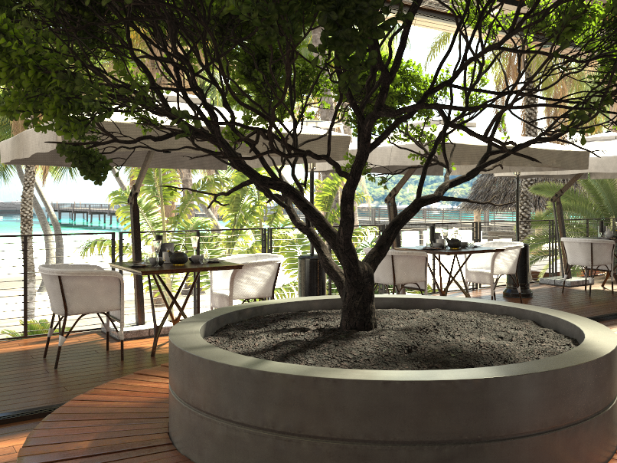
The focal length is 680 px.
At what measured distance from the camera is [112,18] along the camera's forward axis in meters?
2.96

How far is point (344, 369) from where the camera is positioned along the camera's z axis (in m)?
1.91

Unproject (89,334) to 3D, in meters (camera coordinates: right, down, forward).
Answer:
(-2.15, 1.01, 6.83)

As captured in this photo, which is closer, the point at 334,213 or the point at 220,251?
the point at 220,251

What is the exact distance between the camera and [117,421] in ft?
8.27

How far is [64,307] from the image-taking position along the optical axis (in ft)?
18.0

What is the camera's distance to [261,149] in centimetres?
534

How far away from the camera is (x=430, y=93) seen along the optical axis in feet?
6.56

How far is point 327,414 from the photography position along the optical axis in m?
1.82

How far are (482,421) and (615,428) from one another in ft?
2.11

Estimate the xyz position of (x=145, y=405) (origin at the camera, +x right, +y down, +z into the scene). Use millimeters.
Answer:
(-634, 672, 2708)

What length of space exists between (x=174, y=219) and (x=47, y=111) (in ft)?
38.0

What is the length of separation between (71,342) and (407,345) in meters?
4.98

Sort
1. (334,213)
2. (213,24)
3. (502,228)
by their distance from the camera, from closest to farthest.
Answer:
(213,24) < (334,213) < (502,228)

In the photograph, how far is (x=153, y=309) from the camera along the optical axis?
610 centimetres

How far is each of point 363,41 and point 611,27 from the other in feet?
5.21

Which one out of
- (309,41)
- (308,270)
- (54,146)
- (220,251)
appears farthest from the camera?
(309,41)

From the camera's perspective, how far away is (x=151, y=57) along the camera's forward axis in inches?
94.7

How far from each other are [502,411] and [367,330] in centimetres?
73

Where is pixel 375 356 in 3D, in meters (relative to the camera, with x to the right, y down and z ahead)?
(0.21, 0.39, 2.14)

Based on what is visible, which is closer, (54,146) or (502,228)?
(54,146)

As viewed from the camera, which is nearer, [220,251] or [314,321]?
[314,321]

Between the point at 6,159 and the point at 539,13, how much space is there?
5.50 meters
